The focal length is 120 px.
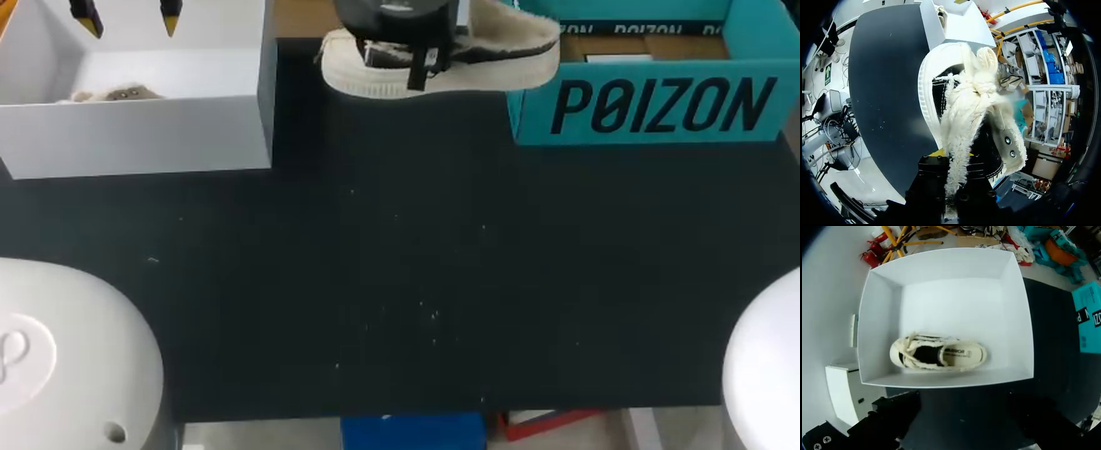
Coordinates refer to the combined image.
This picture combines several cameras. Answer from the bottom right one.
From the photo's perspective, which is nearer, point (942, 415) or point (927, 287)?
point (942, 415)

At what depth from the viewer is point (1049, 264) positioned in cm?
102.2

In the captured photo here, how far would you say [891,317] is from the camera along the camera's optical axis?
370 millimetres

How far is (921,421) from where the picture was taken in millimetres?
330

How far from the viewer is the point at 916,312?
362 mm

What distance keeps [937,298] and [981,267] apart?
0.162m

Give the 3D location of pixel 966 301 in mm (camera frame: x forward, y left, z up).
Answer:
(352, -44, 110)

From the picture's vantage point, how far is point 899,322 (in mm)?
365

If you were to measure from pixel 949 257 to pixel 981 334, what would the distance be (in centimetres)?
23.0

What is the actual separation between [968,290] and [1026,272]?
52.13 inches

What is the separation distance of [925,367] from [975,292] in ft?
0.853

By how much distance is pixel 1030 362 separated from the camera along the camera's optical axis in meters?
0.197

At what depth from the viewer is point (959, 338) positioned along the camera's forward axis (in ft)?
1.127

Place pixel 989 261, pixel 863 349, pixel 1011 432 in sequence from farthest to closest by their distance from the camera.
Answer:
pixel 1011 432 > pixel 989 261 > pixel 863 349

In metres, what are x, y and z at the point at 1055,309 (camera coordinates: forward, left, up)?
(0.326, -0.384, 0.124)

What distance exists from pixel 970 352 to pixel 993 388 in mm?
137

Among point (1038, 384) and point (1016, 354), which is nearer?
point (1016, 354)

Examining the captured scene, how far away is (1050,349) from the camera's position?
0.315 meters

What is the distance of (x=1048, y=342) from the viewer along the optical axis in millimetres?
318

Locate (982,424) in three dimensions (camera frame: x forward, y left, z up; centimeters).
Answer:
(31.2, -9.4, -27.9)

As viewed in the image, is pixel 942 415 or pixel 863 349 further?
pixel 942 415

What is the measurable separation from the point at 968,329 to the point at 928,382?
0.185 m

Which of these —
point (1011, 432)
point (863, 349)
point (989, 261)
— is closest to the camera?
point (863, 349)
